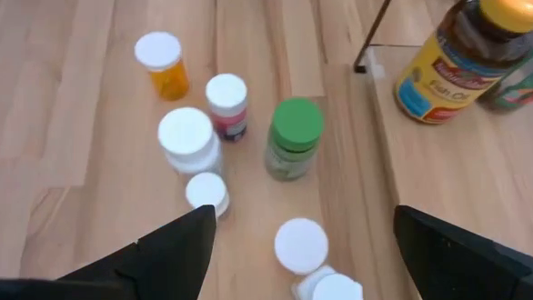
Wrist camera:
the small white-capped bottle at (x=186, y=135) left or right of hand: left
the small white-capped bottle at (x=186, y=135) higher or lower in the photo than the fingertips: higher
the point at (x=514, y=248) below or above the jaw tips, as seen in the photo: below
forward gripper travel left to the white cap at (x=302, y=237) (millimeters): 112
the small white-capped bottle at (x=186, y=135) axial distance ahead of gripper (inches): 5.3
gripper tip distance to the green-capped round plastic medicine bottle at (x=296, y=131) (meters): 0.146
